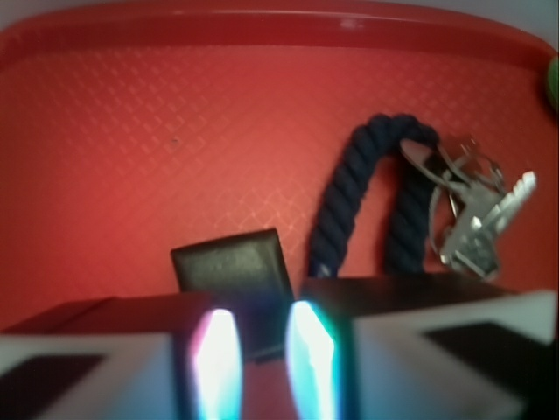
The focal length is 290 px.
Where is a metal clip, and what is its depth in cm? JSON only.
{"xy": [483, 209], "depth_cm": 12.2}
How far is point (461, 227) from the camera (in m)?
0.123
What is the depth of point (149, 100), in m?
0.146
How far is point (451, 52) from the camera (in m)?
0.151
